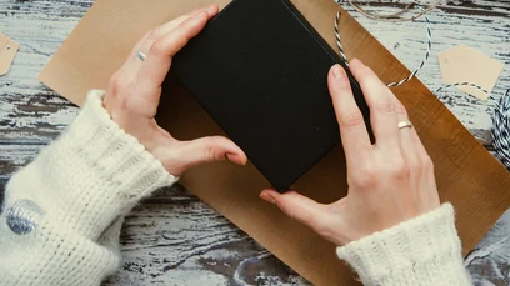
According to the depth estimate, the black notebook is 27.1 inches from the camera.
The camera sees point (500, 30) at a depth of 29.6 inches.
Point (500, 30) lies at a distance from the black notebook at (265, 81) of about 8.1 inches.
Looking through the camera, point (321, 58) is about 27.0 inches away.
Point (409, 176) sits 26.4 inches from the camera.
